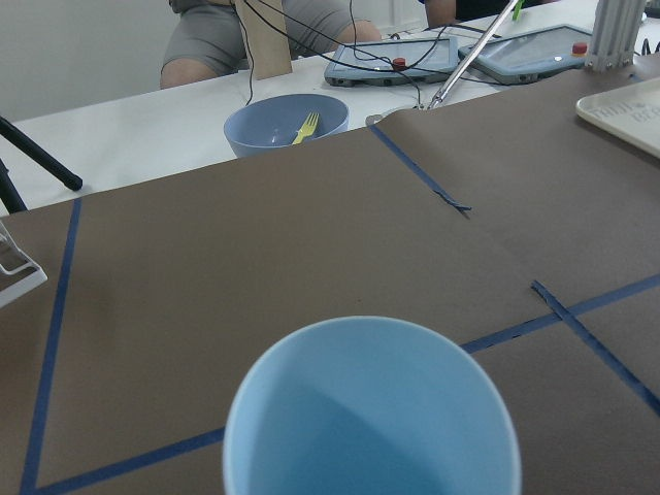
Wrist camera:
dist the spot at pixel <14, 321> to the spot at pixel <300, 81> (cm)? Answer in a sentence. As the crow flies, the spot at pixel <14, 321> to the spot at pixel <300, 81> is 86.2 centimeters.
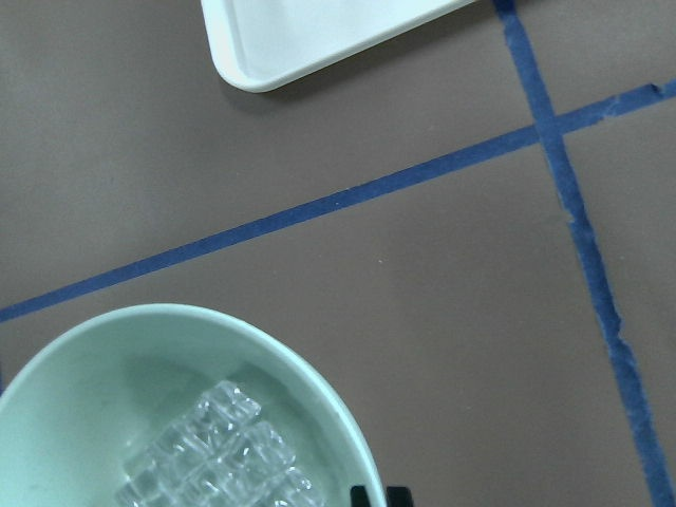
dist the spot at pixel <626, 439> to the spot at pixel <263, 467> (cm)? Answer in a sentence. As the crow flies, the spot at pixel <626, 439> to the spot at pixel <263, 467> is 16.2 centimeters.
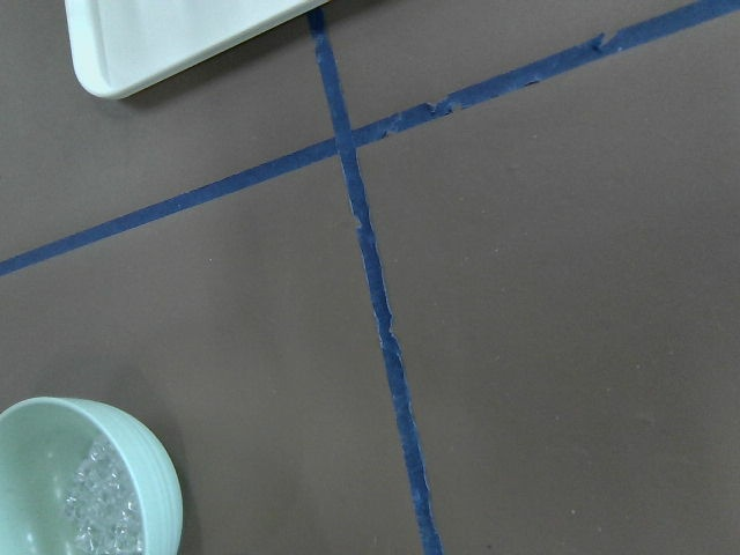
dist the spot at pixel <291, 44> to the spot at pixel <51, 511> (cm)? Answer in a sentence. As the crow flies, the spot at pixel <291, 44> to the spot at pixel <51, 511> is 32.0 centimeters.
